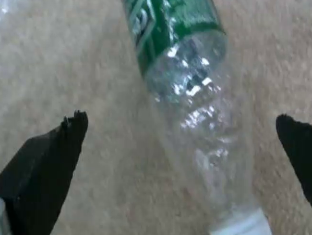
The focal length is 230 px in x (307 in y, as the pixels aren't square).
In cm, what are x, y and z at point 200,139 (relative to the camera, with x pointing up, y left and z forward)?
(-0.9, -2.5, 13.0)

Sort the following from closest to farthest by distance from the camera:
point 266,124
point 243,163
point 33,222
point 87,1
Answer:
1. point 33,222
2. point 243,163
3. point 266,124
4. point 87,1

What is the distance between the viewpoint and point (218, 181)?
0.13m

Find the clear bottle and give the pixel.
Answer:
[183,73]

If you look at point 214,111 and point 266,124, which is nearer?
point 214,111

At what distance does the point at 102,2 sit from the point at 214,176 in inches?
6.20

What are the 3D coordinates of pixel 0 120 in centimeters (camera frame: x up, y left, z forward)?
(-0.2, 13.5, 20.7)

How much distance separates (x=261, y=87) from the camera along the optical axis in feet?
0.55

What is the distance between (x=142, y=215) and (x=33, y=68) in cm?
14.1

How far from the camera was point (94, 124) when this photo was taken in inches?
7.40

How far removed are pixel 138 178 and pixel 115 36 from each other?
95 millimetres

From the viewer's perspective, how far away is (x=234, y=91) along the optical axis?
129mm

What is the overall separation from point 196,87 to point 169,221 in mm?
75

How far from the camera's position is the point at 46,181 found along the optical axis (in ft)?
0.28

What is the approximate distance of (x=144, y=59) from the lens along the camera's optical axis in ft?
0.45

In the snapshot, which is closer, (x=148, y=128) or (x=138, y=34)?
(x=138, y=34)

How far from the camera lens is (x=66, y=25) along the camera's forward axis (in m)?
0.22

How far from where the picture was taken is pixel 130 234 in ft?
0.53
